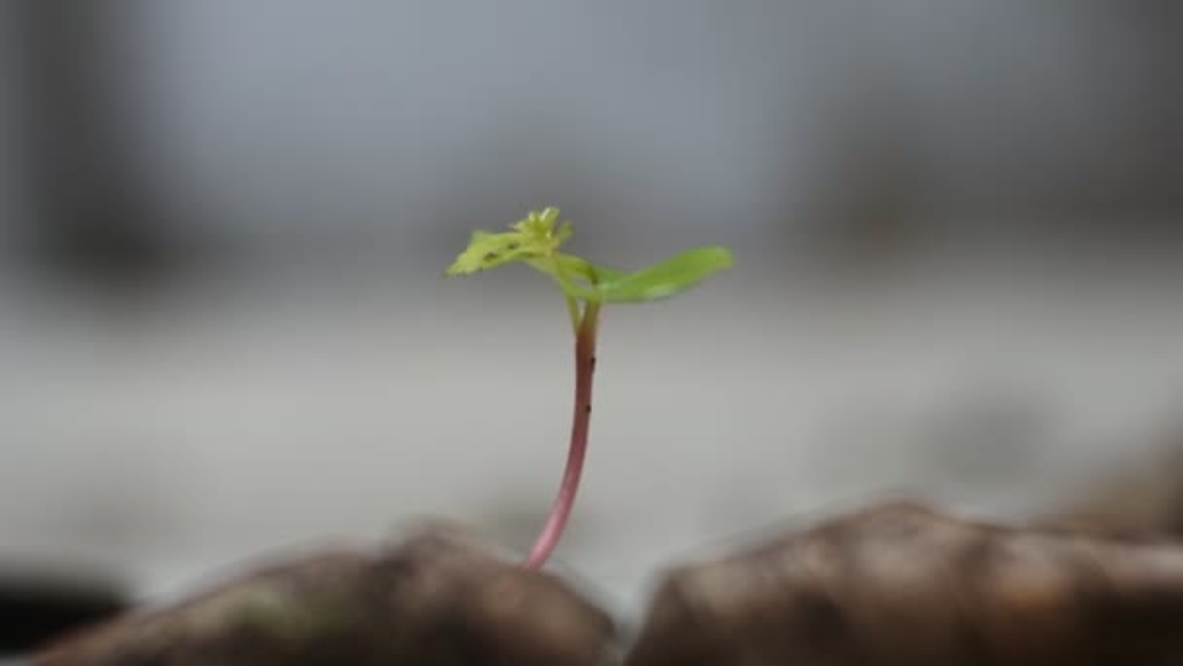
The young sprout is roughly three centimetres across.
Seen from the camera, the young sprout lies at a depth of twenty-four centimetres.
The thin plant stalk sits twenty-five centimetres from the camera.
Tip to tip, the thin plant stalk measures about three centimetres.
